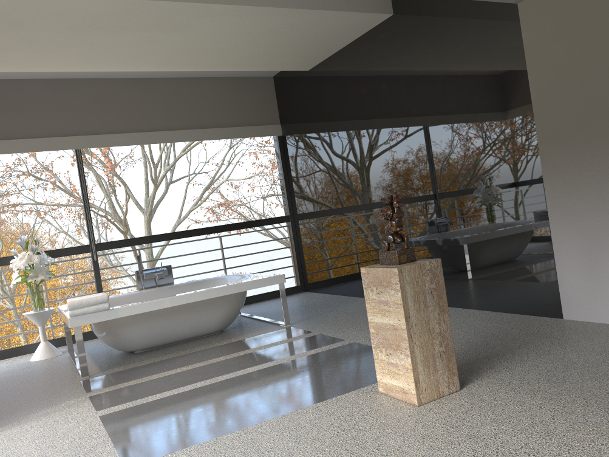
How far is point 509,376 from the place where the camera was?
2.92 m

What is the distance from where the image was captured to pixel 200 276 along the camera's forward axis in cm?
839

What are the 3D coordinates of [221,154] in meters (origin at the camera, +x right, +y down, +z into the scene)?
(-1.40, -1.25, 9.03)

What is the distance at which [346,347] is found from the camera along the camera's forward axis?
4.07 meters

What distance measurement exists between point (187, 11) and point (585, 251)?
3484 mm

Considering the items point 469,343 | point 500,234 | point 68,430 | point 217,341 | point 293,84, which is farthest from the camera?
point 293,84

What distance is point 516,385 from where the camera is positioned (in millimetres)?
2768

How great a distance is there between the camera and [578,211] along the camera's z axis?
3.71 meters

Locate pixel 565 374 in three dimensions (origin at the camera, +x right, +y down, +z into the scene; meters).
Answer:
(1.36, 0.76, 2.82)

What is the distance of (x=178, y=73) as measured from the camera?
659 centimetres

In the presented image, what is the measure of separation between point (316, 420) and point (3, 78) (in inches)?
206

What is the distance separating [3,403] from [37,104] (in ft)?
11.3

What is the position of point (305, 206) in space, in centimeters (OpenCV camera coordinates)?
(2, -29, 710)

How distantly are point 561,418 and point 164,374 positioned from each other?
2802 mm

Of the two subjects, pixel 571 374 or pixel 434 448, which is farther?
pixel 571 374

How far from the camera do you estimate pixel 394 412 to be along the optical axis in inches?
105

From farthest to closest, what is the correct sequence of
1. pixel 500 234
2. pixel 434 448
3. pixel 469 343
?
pixel 500 234 > pixel 469 343 > pixel 434 448

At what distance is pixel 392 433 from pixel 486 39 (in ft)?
10.3

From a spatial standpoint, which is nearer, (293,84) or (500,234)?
(500,234)

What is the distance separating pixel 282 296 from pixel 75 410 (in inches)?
86.5

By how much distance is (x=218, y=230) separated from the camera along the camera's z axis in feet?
22.8

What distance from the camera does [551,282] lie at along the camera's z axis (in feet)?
13.1

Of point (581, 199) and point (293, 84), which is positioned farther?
point (293, 84)
